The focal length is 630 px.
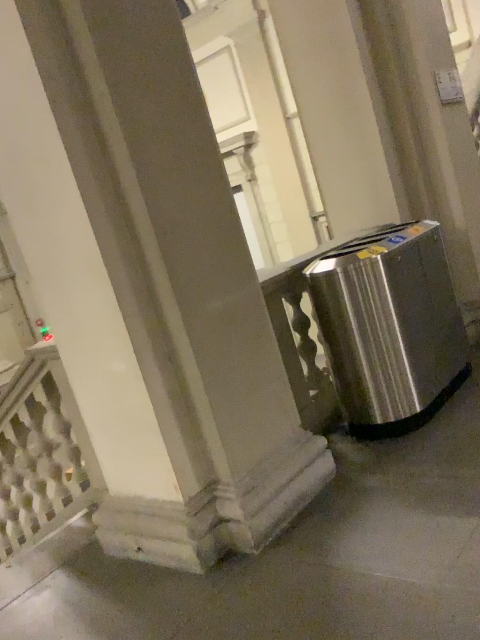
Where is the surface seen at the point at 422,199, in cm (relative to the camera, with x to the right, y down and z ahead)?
(133, -88, 462)

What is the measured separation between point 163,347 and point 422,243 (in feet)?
5.71

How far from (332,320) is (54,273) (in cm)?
147

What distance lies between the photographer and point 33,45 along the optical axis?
2481mm

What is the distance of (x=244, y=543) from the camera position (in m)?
2.67

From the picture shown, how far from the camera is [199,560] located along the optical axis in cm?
268

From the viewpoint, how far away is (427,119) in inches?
178

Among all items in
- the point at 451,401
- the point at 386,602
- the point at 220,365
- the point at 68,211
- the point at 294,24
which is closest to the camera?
the point at 386,602

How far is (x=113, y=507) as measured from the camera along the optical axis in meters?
3.07

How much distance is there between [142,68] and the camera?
104 inches

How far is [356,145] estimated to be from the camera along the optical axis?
15.0ft

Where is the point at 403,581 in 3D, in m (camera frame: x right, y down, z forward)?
(0.57, 0.91, 2.20)

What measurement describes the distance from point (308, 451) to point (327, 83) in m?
2.75

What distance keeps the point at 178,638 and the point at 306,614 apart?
0.47m

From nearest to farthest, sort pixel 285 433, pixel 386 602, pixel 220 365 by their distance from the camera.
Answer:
1. pixel 386 602
2. pixel 220 365
3. pixel 285 433

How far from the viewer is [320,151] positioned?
4.78m

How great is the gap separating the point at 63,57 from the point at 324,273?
1.61 metres

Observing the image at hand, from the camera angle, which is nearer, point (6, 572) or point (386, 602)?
point (386, 602)

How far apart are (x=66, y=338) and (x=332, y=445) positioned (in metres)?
1.57

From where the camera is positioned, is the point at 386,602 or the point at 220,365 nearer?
the point at 386,602

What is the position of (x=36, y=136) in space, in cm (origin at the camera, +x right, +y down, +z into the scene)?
(-83, -74, 257)

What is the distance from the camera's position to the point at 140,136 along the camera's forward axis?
2.59 metres

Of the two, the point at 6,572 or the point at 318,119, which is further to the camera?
the point at 318,119
